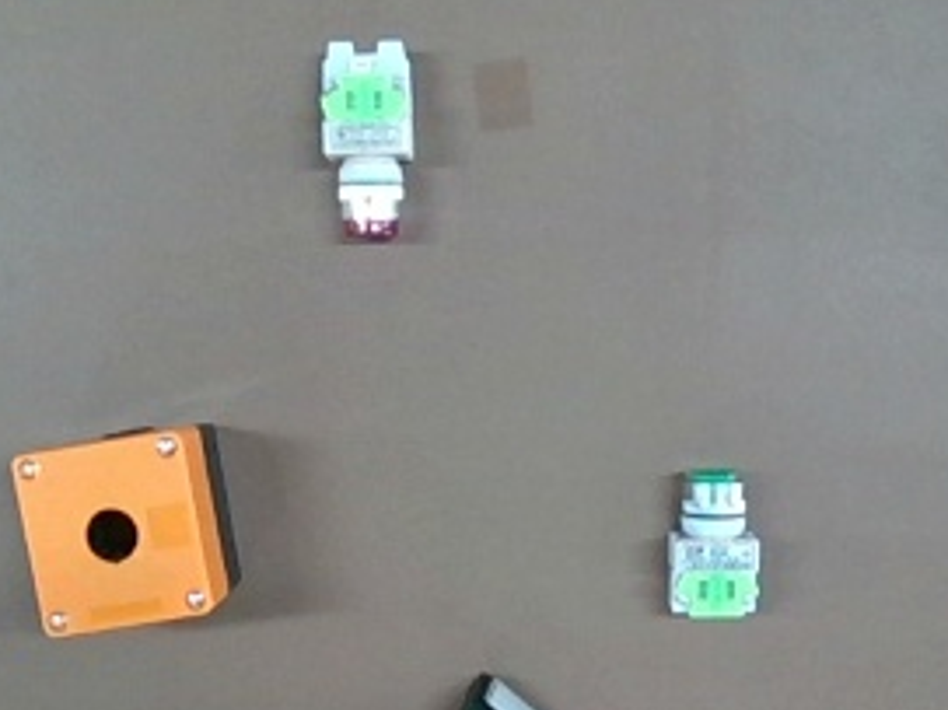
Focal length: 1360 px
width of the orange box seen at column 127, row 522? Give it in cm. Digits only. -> 8.1
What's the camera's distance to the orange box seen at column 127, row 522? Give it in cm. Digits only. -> 56.2
